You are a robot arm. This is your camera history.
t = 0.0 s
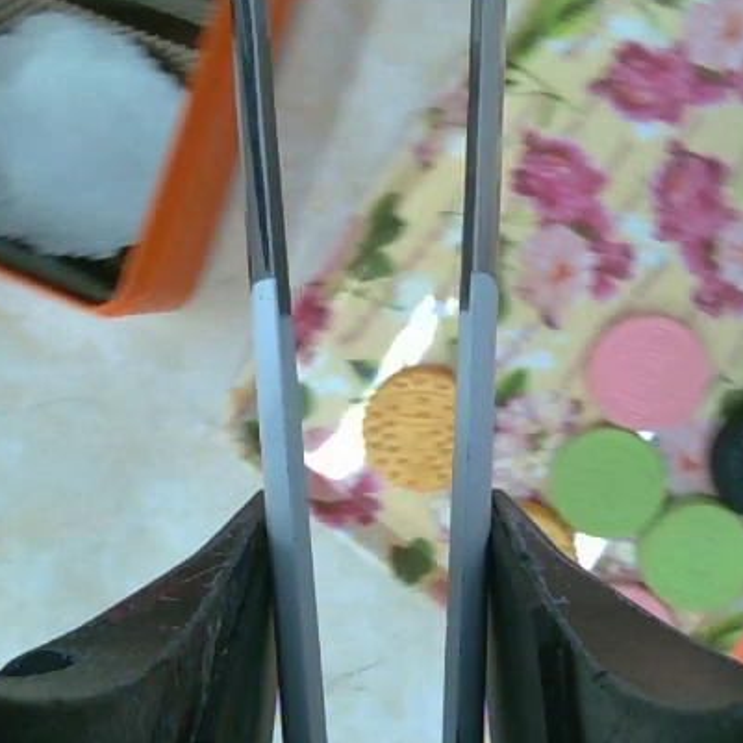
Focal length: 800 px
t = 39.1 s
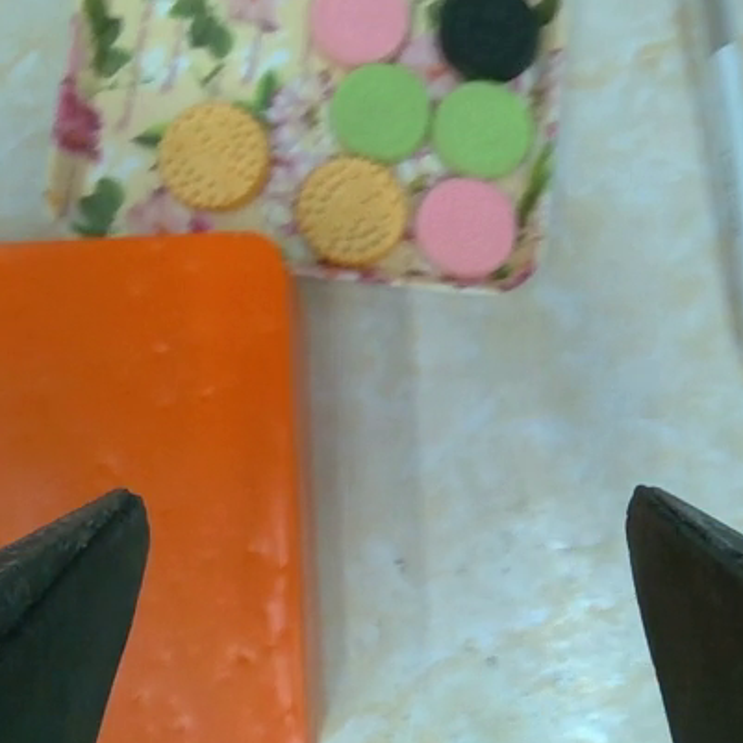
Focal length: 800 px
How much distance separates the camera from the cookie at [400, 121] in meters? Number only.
0.353

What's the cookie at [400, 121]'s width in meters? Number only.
0.043

